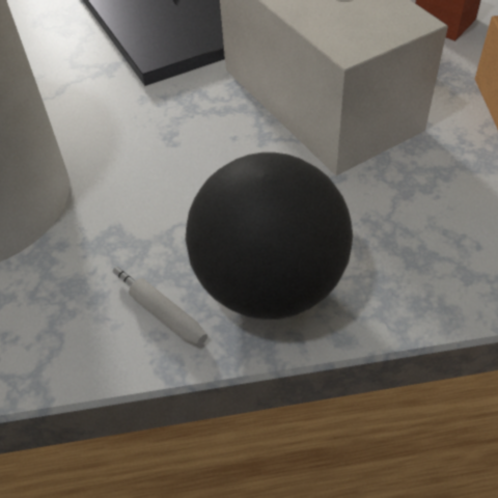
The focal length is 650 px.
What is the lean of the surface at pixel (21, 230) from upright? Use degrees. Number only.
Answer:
1
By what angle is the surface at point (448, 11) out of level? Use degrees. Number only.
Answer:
90
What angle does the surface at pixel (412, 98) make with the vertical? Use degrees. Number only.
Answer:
0
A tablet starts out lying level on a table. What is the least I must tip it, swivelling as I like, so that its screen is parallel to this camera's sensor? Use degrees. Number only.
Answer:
39
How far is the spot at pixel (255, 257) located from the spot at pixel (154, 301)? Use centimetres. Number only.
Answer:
6
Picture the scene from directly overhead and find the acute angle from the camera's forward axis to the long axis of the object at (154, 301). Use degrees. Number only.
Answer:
43
